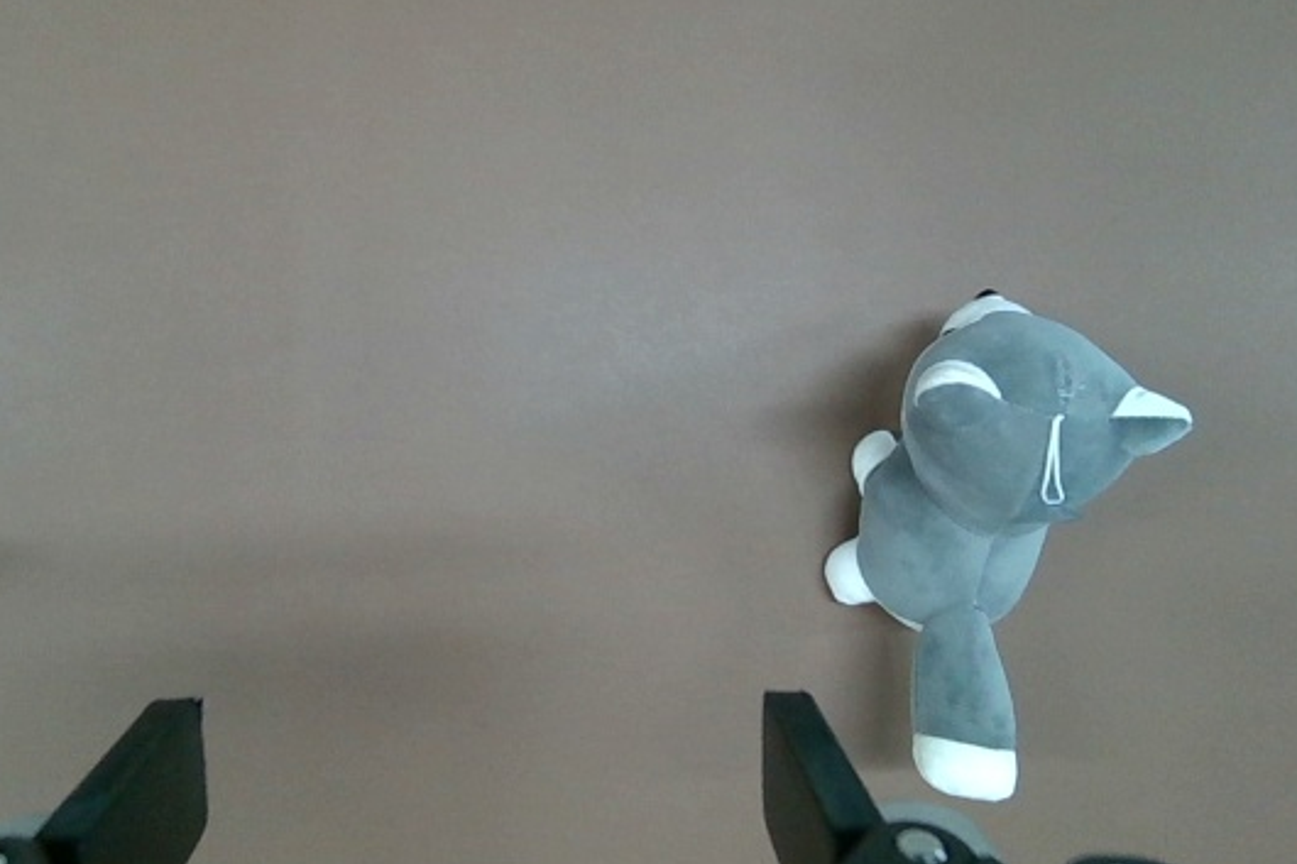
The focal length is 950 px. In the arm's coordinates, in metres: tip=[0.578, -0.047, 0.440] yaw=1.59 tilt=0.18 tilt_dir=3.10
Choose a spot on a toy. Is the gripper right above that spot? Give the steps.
Toy: pixel (1021, 422)
Spot straight below the gripper: (516, 502)
Gap right in the image ≈ 0.252 m
Gap up in the image ≈ 0.048 m
Image right, in the arm's axes = (cos(yaw), sin(yaw)) = (cos(1.59), sin(1.59)) = (-0.019, 1.000)
Image up, in the arm's axes = (-sin(yaw), cos(yaw)) = (-1.000, -0.019)
Move = gap right · image right + gap up · image up = 0.252 · (-0.019, 1.000) + 0.048 · (-1.000, -0.019) = (-0.053, 0.251) m
Target = tip + move = (0.578, -0.047) + (-0.053, 0.251) = (0.525, 0.204) m
Distance to move = √((-0.053)² + 0.251²) = 0.257 m
Lined up (within 0.02 m)? 0.257 ≥ 0.02, so no
